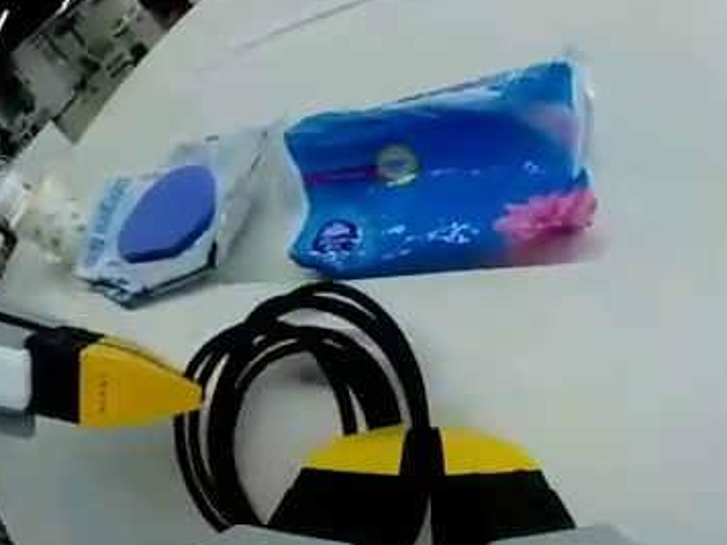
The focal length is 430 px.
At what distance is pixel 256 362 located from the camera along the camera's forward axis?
6.71 inches

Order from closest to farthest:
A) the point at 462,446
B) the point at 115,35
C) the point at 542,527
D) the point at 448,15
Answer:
the point at 542,527 → the point at 462,446 → the point at 448,15 → the point at 115,35

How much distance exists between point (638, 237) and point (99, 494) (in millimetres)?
298

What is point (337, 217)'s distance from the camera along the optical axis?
0.193 metres

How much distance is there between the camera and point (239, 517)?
140mm

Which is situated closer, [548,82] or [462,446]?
[462,446]

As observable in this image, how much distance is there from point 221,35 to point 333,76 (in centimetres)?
38.1

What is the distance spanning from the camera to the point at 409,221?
172 mm

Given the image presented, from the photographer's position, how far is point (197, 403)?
142mm

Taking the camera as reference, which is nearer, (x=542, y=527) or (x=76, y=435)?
(x=542, y=527)

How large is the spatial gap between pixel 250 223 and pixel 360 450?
17.0cm

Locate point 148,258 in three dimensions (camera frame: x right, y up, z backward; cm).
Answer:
(-14.8, 0.7, -27.1)

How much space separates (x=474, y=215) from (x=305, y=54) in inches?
10.59

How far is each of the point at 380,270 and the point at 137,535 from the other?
0.183 metres

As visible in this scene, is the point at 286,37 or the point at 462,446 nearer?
the point at 462,446

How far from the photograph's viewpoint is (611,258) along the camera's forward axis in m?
0.131

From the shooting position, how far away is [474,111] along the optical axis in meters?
0.163

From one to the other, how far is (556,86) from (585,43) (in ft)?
0.297

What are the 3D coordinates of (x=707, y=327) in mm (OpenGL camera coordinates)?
(105, -20, -102)

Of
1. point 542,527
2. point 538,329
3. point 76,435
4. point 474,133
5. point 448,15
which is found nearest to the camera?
point 542,527

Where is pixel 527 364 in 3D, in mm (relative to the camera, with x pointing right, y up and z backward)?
(51, -30, -129)

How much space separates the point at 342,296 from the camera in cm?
15.5

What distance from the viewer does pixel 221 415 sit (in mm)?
163
